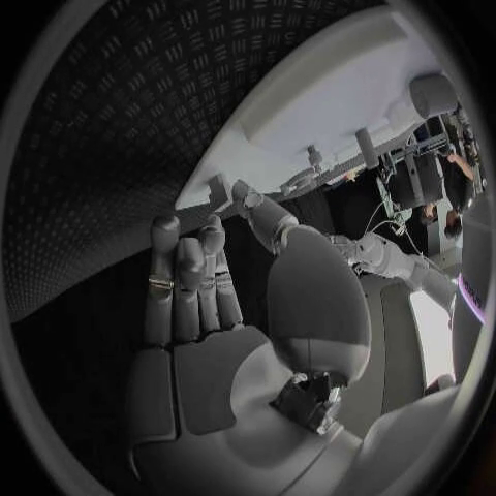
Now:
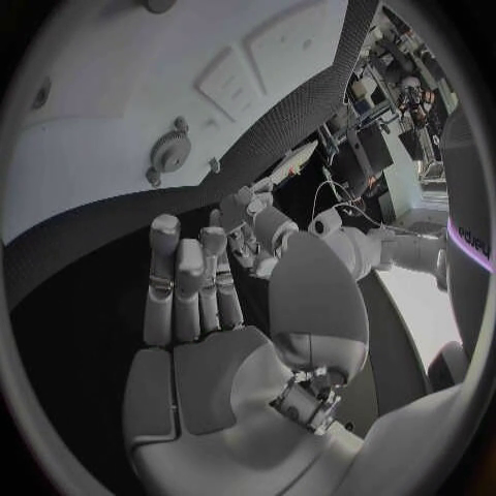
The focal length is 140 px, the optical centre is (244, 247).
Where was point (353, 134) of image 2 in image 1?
[411, 159]
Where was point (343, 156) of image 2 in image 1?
[399, 178]
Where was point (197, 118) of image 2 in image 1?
[323, 162]
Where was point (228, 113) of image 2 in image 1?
[338, 160]
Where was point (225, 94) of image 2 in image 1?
[343, 155]
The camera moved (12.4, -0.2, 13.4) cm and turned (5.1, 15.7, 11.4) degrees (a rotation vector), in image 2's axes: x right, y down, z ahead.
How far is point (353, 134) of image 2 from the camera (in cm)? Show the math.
In image 1: (411, 159)
Lens distortion: too large to triangulate
Depth ≈ 80.9 cm
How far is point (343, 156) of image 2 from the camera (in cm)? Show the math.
In image 1: (399, 178)
Lens distortion: too large to triangulate
Depth ≈ 98.7 cm
